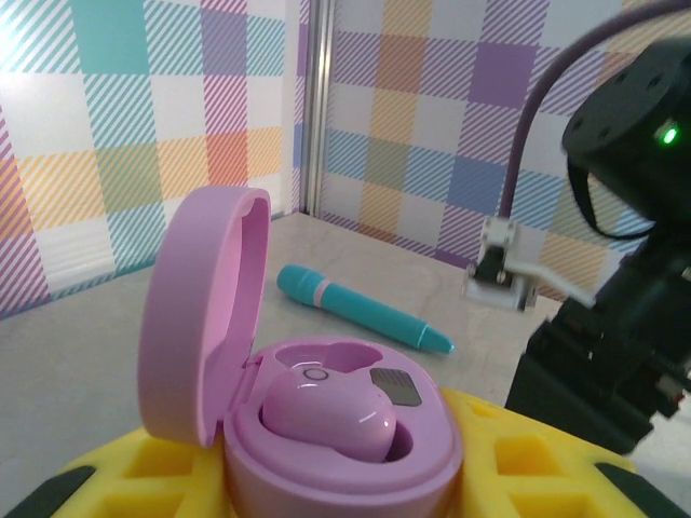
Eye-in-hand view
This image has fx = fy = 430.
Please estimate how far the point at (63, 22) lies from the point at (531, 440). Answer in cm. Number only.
59.3

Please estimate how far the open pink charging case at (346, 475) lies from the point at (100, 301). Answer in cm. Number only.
55.5

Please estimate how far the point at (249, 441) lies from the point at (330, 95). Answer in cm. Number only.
84.3

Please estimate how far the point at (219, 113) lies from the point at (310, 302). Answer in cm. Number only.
35.3

